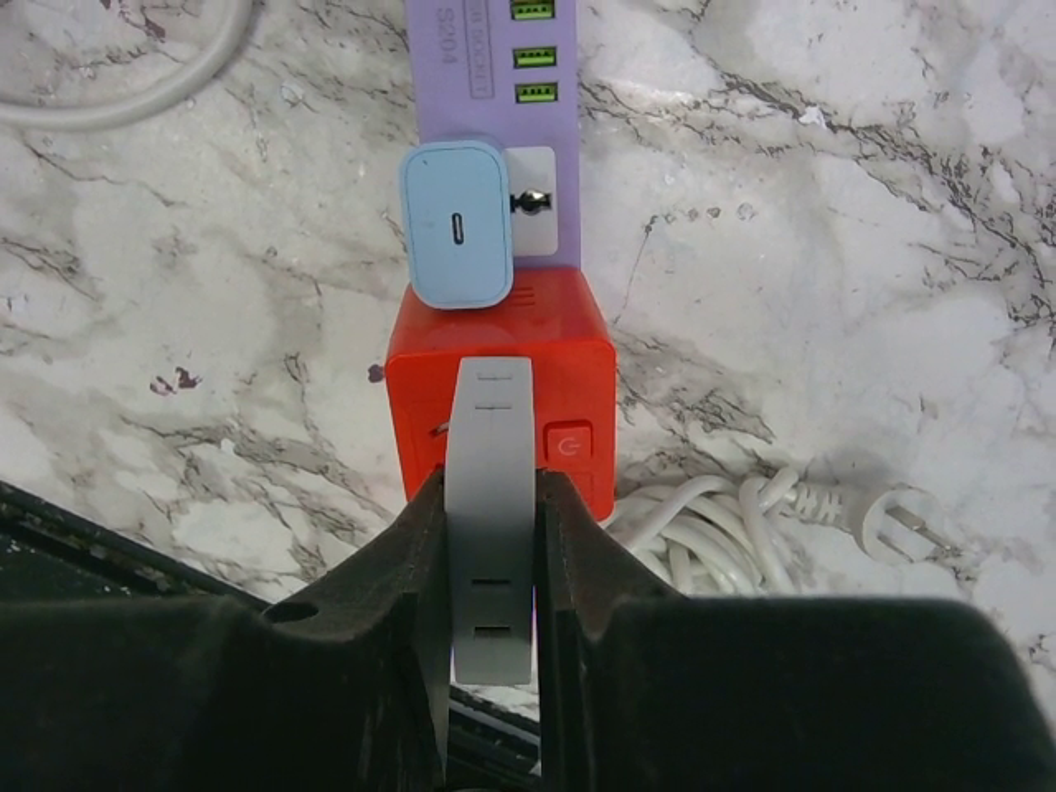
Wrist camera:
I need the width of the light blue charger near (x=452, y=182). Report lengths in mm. Just about 27 millimeters.
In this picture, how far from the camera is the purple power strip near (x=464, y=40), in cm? Estimated at 18.4 centimeters.
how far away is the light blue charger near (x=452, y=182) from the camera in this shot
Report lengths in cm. It's about 16.2 centimeters away.
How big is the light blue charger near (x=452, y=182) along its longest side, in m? That's around 0.041 meters.
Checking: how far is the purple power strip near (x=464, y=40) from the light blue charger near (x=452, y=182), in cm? Somewhere around 5.4 centimeters.
